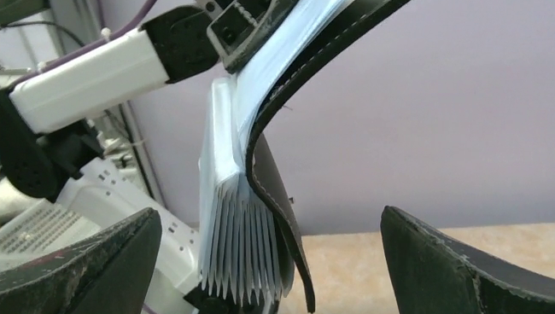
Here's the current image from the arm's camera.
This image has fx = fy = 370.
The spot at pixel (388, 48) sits 61.7 cm from the camera.
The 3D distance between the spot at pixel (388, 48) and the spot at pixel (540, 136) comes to 30.6 cm.
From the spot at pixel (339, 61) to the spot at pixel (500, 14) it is 25.5 cm.
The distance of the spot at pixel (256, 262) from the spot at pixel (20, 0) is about 66.2 cm.
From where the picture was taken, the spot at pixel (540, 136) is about 62.6 cm away.
